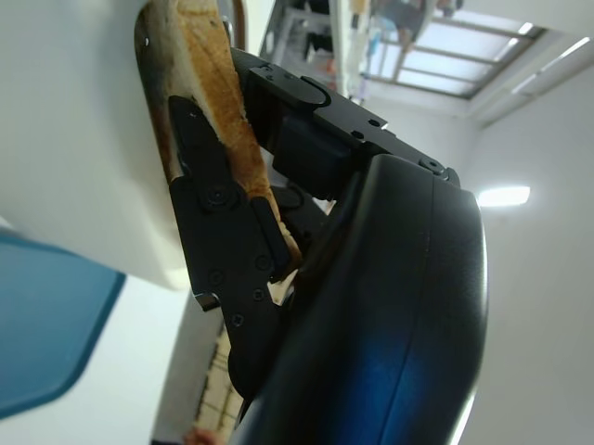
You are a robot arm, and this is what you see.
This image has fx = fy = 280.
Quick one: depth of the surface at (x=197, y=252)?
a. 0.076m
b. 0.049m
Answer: a
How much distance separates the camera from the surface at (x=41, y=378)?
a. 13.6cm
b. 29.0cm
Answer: b
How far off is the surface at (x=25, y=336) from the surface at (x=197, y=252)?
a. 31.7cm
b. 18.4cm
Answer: a
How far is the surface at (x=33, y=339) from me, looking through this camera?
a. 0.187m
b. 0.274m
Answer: b
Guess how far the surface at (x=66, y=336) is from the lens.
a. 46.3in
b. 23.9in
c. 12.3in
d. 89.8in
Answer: c
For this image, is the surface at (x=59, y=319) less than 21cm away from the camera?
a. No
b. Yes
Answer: a
